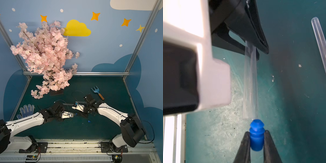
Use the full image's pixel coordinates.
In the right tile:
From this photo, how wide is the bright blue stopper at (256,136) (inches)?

0.5 inches

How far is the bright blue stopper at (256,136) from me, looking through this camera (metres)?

0.086 metres

